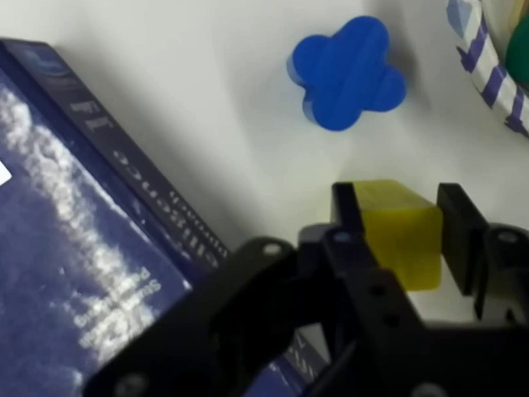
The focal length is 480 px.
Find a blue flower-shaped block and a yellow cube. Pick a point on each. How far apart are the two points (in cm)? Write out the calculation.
Blue flower-shaped block: at (347, 74), depth: about 17.9 cm
Yellow cube: at (403, 245), depth: about 16.2 cm
Offset across the image: about 6.3 cm
Depth offset = 17.9 - 16.2 = 1.7 cm
Distance = sqrt(offset across the image^2 + depth offset^2) = sqrt(6.3^2 + 1.7^2) = 6.5 cm
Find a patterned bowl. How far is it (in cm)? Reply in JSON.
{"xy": [494, 84], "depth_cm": 18.7}
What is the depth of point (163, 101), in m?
0.213
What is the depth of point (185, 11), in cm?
20.8
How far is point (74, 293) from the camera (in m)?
0.170
